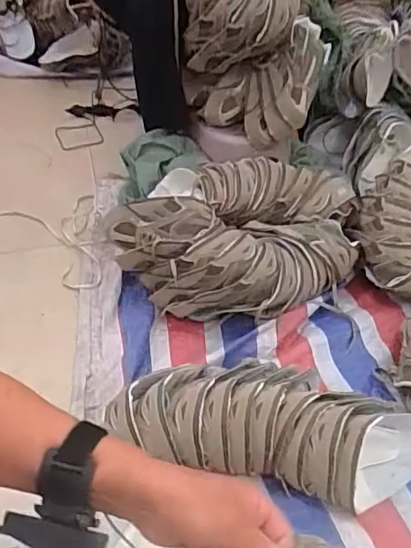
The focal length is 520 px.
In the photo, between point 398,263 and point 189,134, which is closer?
point 398,263

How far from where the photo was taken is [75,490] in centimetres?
33.7

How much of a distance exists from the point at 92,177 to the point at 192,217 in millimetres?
554

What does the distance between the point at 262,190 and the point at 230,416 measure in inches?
23.36

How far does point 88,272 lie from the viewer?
123.4cm

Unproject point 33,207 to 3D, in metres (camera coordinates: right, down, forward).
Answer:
(-0.455, -0.166, 1.430)

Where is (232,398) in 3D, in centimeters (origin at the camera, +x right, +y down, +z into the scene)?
(4.3, 19.9, 79.9)

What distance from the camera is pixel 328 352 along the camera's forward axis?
1027 millimetres

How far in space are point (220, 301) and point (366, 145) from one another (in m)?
0.668

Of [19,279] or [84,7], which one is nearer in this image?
[19,279]

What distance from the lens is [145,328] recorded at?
1.106 meters

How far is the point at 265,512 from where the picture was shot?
356 mm

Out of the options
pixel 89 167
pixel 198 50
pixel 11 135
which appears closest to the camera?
pixel 198 50

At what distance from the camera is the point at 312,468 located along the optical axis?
778 millimetres

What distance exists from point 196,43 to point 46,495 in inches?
42.47

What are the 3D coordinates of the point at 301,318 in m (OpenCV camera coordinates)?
(0.206, 0.101, 1.112)

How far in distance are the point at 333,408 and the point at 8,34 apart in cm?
183.0

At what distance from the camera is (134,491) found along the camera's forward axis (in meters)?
0.333

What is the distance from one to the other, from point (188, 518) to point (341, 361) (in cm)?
75.7

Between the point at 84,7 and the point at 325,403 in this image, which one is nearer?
the point at 325,403

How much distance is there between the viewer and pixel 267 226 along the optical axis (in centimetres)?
115.7

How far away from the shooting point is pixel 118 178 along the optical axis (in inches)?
53.52

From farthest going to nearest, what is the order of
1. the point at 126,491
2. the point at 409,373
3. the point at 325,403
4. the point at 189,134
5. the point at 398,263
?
1. the point at 189,134
2. the point at 398,263
3. the point at 409,373
4. the point at 325,403
5. the point at 126,491
